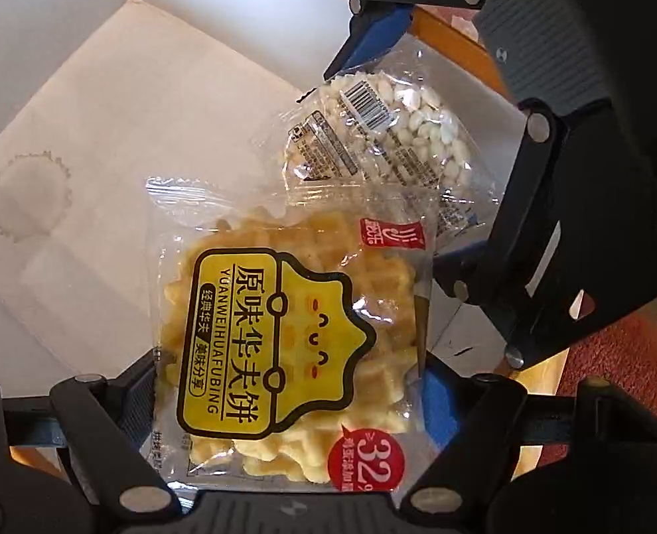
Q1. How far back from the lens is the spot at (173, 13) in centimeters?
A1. 24.7 cm.

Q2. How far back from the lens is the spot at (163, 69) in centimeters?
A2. 22.7 cm.

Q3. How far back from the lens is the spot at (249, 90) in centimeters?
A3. 23.2 cm.

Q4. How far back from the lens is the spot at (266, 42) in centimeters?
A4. 23.7 cm.

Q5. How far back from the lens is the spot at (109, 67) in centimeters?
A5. 22.4 cm.

